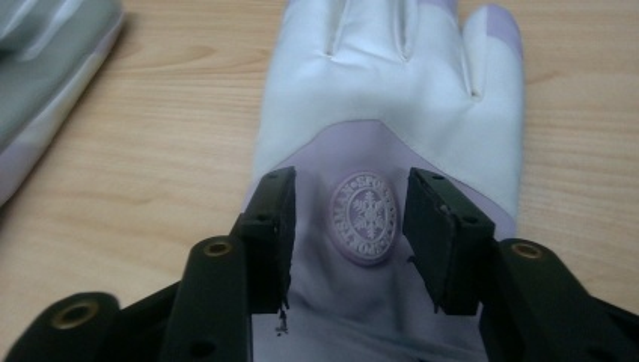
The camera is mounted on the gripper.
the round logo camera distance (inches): 4.0
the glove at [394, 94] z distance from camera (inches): 4.2
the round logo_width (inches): 0.8
